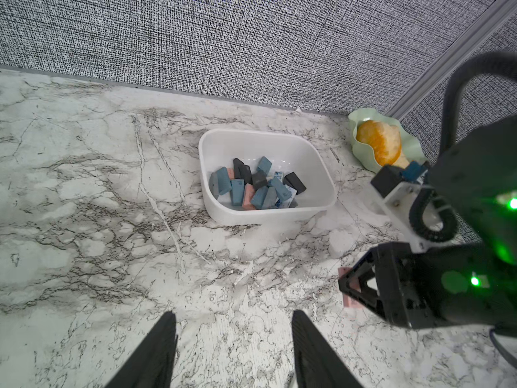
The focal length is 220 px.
1. How much do the fingers need to go left or right to get in line with the storage box located at <248, 144> (mm)? Roughly is fine. Reply in plain English.
Estimate: 37 mm to the right.
2. Along the approach vector, what's the offset from the TCP to the storage box located at <248, 144> (mm)? Roughly is fine. Reply in plain English.
Something like 356 mm.
